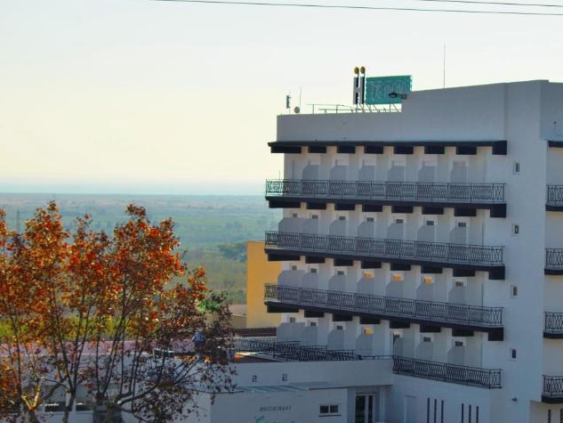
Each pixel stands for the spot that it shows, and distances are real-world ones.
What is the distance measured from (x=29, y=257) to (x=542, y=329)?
26203 mm

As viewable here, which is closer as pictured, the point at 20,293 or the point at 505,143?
the point at 20,293

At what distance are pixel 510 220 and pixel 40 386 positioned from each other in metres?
25.4

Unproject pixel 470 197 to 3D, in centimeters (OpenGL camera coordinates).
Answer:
(992, 75, -7782)

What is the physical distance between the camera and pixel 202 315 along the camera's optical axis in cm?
6463

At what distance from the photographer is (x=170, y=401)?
209 feet

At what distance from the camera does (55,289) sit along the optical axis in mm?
61923

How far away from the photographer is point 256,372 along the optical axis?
3082 inches

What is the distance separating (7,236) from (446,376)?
27.3 m

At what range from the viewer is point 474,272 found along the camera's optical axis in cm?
7730

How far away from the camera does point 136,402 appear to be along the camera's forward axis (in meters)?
75.7

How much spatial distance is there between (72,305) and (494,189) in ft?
81.8

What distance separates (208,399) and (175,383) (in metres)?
9.41

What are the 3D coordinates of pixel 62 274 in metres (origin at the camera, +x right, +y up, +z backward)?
(-9.19, -2.65, -62.20)

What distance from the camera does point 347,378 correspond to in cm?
7950

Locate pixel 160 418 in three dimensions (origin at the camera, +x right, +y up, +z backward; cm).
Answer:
(-511, -871, -6250)

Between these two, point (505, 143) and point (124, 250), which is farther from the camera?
point (505, 143)

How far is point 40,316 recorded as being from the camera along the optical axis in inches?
2444

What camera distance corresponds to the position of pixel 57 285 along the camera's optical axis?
61.9 meters

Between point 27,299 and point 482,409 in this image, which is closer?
point 27,299

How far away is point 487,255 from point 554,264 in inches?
181
